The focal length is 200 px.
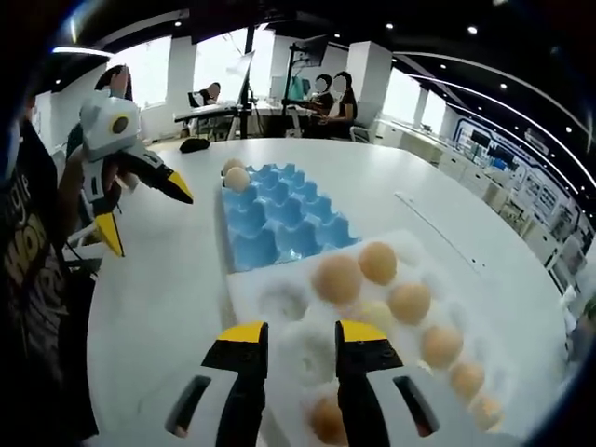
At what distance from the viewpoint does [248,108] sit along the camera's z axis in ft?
2.271

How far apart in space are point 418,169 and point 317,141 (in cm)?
42.4

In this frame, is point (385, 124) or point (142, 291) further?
point (385, 124)

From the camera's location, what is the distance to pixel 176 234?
0.731 feet

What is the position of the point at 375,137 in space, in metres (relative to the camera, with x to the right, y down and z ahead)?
(1.609, -2.011, 3.724)

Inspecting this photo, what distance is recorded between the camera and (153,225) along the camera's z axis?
22.8cm

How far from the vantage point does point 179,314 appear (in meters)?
0.144

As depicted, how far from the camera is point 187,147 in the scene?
1.560 feet

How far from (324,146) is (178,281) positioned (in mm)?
621

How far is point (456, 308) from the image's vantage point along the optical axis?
149mm

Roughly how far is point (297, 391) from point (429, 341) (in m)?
0.108

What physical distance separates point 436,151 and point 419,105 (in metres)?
3.246

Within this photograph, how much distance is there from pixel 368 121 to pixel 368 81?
2.200 m

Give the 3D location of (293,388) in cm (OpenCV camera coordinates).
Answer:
(-0.5, 10.0, 9.4)

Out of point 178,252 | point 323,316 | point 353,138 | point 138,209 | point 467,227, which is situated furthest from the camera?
point 353,138

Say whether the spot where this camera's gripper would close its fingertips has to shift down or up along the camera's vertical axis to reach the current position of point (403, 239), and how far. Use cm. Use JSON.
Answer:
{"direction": "up", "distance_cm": 4.3}

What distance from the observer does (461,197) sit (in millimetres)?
527

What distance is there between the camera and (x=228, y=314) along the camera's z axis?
6.18 inches

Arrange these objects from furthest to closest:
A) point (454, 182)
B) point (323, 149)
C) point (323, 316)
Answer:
point (454, 182), point (323, 149), point (323, 316)

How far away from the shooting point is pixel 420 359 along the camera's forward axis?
0.109 meters

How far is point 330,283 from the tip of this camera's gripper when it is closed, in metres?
0.028

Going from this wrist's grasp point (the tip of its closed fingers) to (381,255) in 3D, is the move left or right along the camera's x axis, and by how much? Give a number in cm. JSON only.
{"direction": "right", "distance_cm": 6.3}

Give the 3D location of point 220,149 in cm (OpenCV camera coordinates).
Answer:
(-24.0, -23.8, 51.2)

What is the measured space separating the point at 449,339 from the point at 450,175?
2673 mm

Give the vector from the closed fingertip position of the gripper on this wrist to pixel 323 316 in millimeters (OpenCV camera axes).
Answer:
(5, 10, 11)

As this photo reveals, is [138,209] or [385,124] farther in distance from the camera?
[385,124]

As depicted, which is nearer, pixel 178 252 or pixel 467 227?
pixel 178 252
